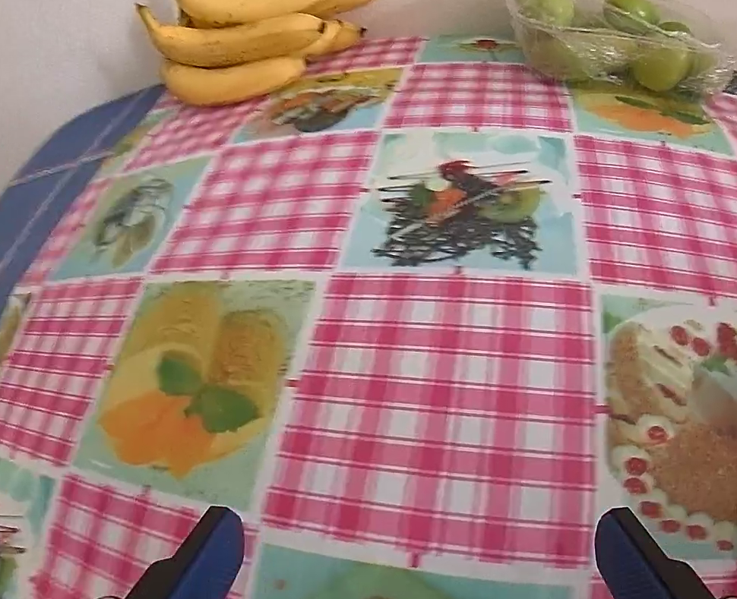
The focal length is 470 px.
**Question:** I'd like the distance from the camera to the spot at x=412, y=464. Use inches. Answer in JSON.
**Answer:** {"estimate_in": 6.4}

**Question:** Out of the spot at x=177, y=172 and the spot at x=529, y=482, which one is the farther away? Answer in JSON.
**Answer:** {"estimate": "spot at x=177, y=172"}

**Question:** How much farther away does the spot at x=395, y=70 sit than the spot at x=596, y=454 in inches? Answer in JSON.
**Answer:** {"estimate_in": 8.8}

**Question:** Depth of the spot at x=730, y=401 from the viewer in inches? Answer in JSON.
**Answer:** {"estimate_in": 5.7}

